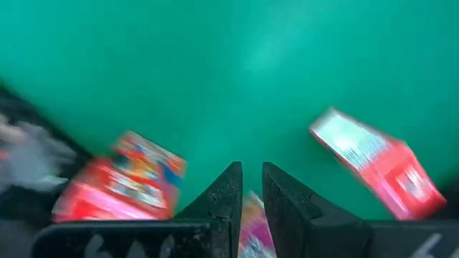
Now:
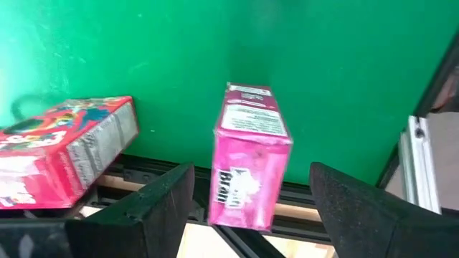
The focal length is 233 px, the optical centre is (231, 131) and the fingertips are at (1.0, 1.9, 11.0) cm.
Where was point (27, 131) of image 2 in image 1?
[127, 172]
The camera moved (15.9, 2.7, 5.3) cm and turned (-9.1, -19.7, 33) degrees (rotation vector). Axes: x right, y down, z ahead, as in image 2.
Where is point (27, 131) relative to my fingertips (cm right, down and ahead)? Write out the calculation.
Match in image 1: (127, 172)
Lens distortion: small
With the camera's turn undone = (127, 172) rotated by (9.1, 19.7, -33) degrees = (236, 158)
Disparity in x = 236 − 27 = 209 px
Pixels from centre = 236 − 231 = 5 px
Depth = (focal length × move right − pixels from centre × move ahead) / disparity = (233 × 15.9 − 5 × 5.3) / 209 = (3704.7 − 26.5) / 209 = 3678.2 / 209 = 17.6 cm
Right of the camera ≈ -15.6 cm
Down from the camera ≈ 0.0 cm
From the fingertips = (right, down, depth) − fingertips = (-15.6, 0.0, 17.6) − (1.0, 1.9, 11.0) = (-16.6, -1.9, 6.6) cm
Between the fingers? no
